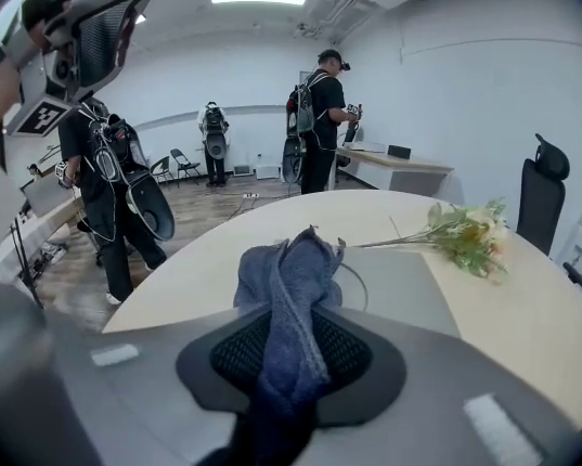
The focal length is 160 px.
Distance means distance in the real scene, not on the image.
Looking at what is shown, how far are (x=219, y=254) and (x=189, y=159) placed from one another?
3.76 m

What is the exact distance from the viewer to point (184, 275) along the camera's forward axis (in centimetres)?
22.0

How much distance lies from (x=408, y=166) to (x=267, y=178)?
8.719 feet

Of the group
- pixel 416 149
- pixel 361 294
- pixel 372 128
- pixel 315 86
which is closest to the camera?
pixel 361 294

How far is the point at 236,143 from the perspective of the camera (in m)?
3.06

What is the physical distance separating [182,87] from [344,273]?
13.474 ft

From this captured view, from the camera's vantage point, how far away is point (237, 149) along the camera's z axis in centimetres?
312.9

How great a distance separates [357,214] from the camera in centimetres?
36.3

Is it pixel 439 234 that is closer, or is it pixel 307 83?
pixel 439 234

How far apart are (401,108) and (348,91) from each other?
59.04 inches

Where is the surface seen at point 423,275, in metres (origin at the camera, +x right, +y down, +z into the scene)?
(0.141, 0.048, 0.145)

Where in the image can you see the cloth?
(289, 302)

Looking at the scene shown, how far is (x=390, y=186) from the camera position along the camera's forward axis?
2085mm

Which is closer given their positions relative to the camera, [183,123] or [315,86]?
[315,86]

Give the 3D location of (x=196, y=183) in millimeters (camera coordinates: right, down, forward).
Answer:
(-1949, -996, 3015)

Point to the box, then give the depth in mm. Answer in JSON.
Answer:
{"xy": [402, 297], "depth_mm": 130}

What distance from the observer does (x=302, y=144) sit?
1268 mm

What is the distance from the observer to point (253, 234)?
30.4 cm

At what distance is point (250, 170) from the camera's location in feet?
11.17
